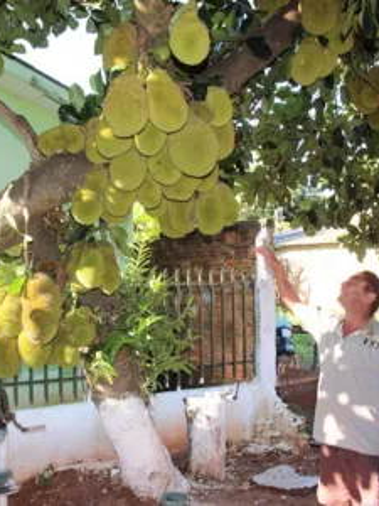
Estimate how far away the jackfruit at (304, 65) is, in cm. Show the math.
Edges: (307, 38), (307, 86)
Actual size ≈ 14.5 cm
Size in the image = 86 − 38 = 48 px
Focal length ≈ 700 px
Depth = focal length × actual size / size in the image = 700 × 14.5 / 48 = 211.5 cm
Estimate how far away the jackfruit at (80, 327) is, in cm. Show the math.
Edges: (80, 306), (80, 348)
Actual size ≈ 11.9 cm
Size in the image = 348 − 306 = 42 px
Depth = focal length × actual size / size in the image = 700 × 11.9 / 42 = 198.3 cm
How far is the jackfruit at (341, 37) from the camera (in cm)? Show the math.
Edges: (330, 49), (352, 29)
Actual size ≈ 8.9 cm
Size in the image = √((352 − 330)² + (49 − 29)²) = 30 px
Depth = focal length × actual size / size in the image = 700 × 8.9 / 30 = 207.7 cm
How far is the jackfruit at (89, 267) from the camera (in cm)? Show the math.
Edges: (89, 245), (89, 289)
Actual size ≈ 12.0 cm
Size in the image = 289 − 245 = 44 px
Depth = focal length × actual size / size in the image = 700 × 12.0 / 44 = 190.9 cm
